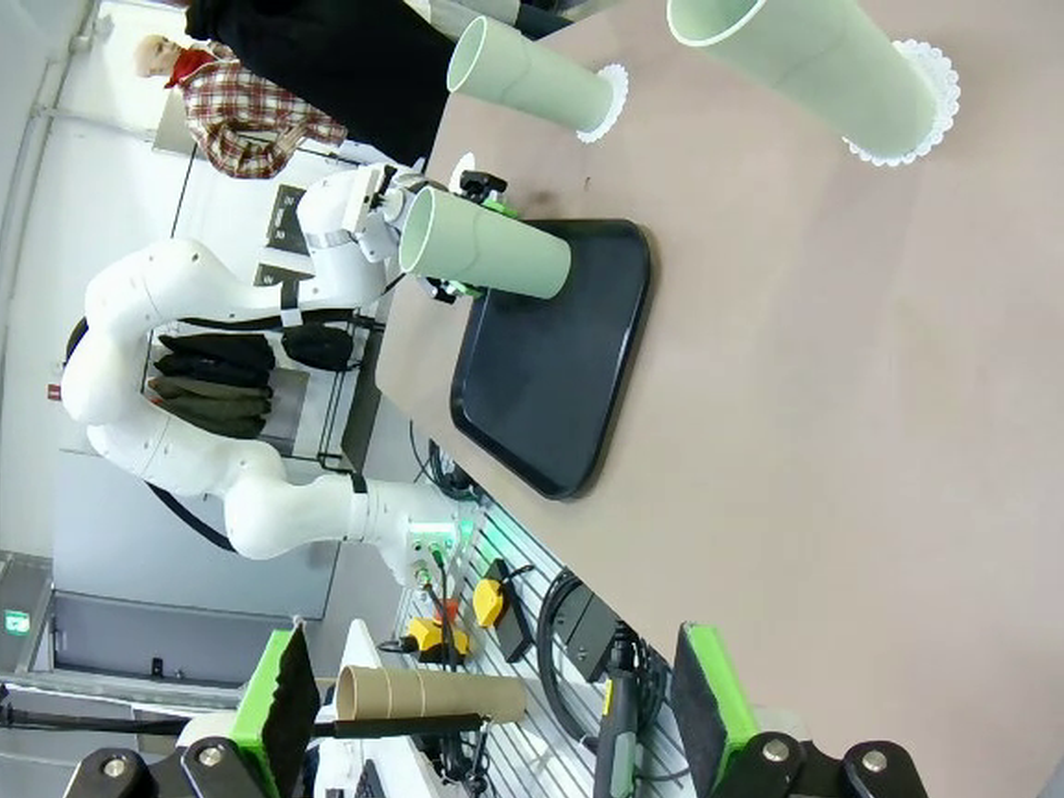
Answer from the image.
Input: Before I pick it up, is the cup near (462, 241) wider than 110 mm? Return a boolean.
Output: False
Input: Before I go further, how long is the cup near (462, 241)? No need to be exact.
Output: Roughly 171 mm.
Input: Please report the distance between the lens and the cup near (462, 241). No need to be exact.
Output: Roughly 592 mm.
